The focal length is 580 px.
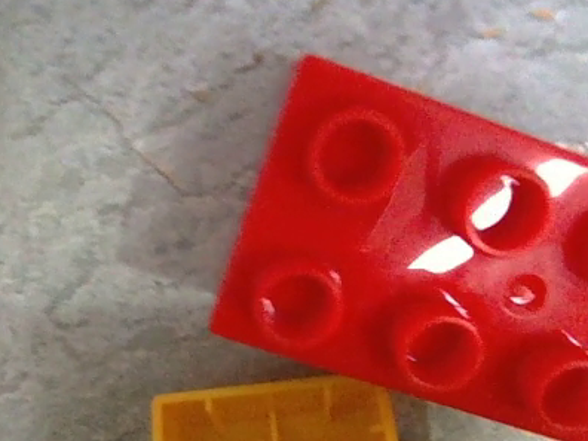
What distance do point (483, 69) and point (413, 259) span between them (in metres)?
0.03

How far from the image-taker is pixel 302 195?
2.37 inches

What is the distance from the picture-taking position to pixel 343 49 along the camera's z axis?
7.6 centimetres

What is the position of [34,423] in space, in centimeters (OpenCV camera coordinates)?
(-4.0, 3.2, 8.6)

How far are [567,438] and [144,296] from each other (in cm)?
5.8

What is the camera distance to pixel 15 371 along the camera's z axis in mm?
83

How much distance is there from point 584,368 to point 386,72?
0.04 meters

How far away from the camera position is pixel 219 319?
0.06 metres

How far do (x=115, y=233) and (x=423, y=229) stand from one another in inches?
1.66

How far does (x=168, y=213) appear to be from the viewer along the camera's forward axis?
8.0cm

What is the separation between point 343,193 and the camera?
58mm

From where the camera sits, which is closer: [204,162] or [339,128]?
[339,128]

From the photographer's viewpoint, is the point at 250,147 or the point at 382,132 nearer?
the point at 382,132

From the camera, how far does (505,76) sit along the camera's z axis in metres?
0.08

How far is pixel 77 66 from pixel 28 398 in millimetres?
50

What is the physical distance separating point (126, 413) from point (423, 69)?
65 mm

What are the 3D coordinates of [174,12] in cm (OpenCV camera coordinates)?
(-1.5, -2.6, 7.4)

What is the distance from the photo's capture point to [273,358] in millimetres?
86

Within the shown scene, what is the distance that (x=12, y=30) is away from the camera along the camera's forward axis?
73 millimetres

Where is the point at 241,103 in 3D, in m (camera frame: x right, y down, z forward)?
(-0.007, -0.015, 0.077)

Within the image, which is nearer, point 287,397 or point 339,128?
point 339,128
